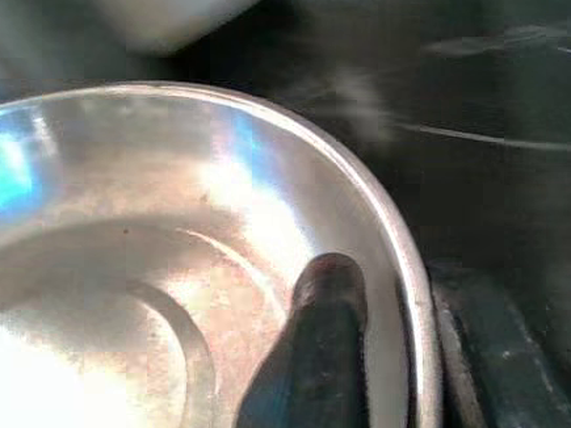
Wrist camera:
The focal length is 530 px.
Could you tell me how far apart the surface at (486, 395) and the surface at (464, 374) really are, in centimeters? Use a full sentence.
The vector from the surface at (486, 395) to the surface at (464, 374) has a length of 0.6 cm.
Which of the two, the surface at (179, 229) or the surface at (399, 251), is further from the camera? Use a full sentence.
Measured from the camera, the farther of the surface at (179, 229) and the surface at (399, 251) is the surface at (179, 229).
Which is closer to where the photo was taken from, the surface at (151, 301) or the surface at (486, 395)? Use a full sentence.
Out of the surface at (151, 301) and the surface at (486, 395), closest to the camera is the surface at (486, 395).
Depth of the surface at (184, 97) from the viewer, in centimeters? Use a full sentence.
Seen from the camera, the surface at (184, 97) lies at a depth of 15.3 cm.
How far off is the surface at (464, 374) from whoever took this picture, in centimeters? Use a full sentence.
The distance between the lens and the surface at (464, 374) is 6.6 cm.
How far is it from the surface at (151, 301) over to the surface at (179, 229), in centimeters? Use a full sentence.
Measured point to point, the surface at (151, 301) and the surface at (179, 229) are 2.5 cm apart.
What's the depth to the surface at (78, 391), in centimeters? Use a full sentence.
The photo places the surface at (78, 391) at a depth of 13.5 cm.
